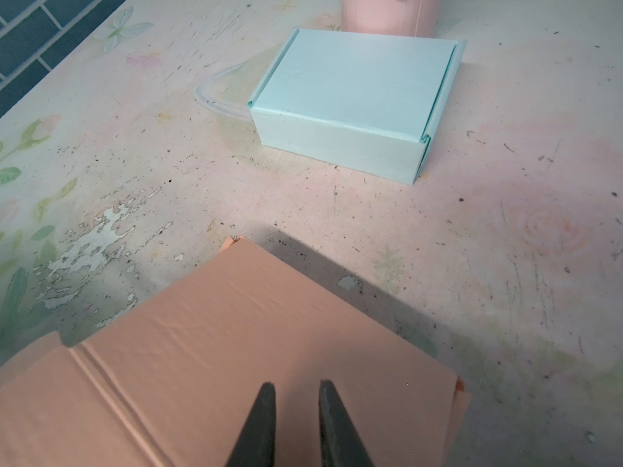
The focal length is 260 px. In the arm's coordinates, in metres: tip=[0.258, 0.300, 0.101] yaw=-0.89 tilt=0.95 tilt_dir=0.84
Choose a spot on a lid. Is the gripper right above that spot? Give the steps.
Lid: at (236, 323)
Going straight down, the gripper lands at: (298, 394)
Offset right in the image: about -0.030 m
Offset up in the image: about 0.028 m
Image right, in the arm's axes = (cos(yaw), sin(yaw)) = (cos(-0.89), sin(-0.89)) = (0.629, -0.777)
Image up, in the arm's axes = (-sin(yaw), cos(yaw)) = (0.777, 0.629)
Move = offset right * image right + offset up * image up = -0.030 * (0.629, -0.777) + 0.028 * (0.777, 0.629) = (0.003, 0.041) m
New position = tip + move = (0.258, 0.300) + (0.003, 0.041) = (0.261, 0.341) m
Distance to move = sqrt(0.003^2 + 0.041^2) = 0.041 m
Lined up (within 0.02 m)? 0.041 >= 0.02, so no
